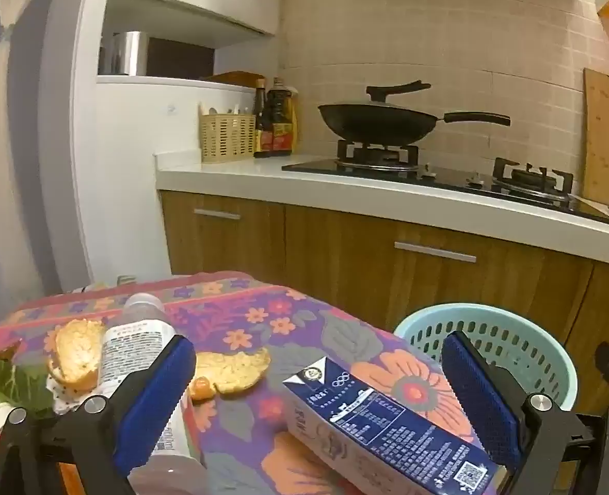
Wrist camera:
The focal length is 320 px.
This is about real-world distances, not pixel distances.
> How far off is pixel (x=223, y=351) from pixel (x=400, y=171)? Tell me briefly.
The Euclidean distance from pixel (x=400, y=171) to pixel (x=223, y=351) measures 58.7 centimeters.
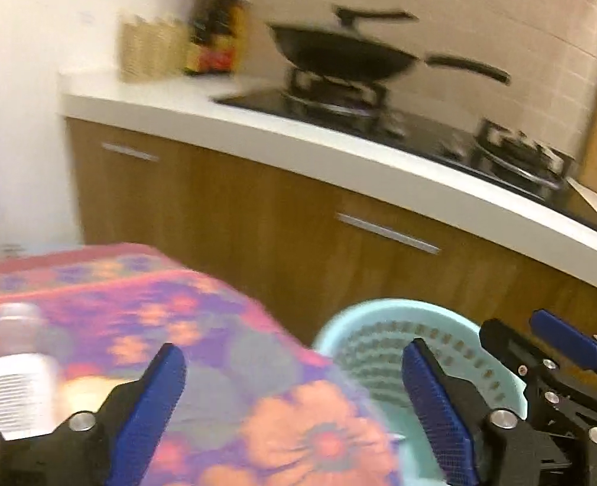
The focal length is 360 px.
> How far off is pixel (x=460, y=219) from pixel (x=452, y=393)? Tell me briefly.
The Euclidean distance from pixel (x=452, y=393) to pixel (x=460, y=219) measures 38.5 centimeters.
